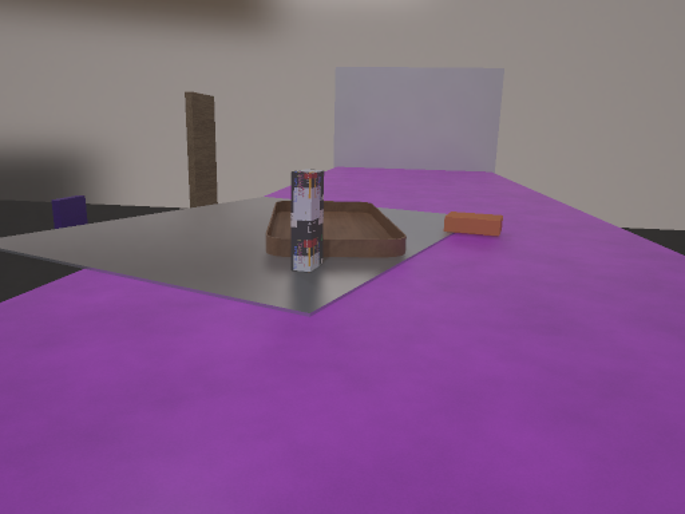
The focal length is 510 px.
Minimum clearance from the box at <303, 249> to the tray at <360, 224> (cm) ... 1.9
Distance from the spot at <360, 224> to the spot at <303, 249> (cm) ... 23.3
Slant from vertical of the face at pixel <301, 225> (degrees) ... 0
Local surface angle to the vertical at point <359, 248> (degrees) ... 0
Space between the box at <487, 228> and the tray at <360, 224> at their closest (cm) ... 6.9
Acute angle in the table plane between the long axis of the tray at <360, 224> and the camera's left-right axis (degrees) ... 85
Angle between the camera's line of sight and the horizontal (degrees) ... 14
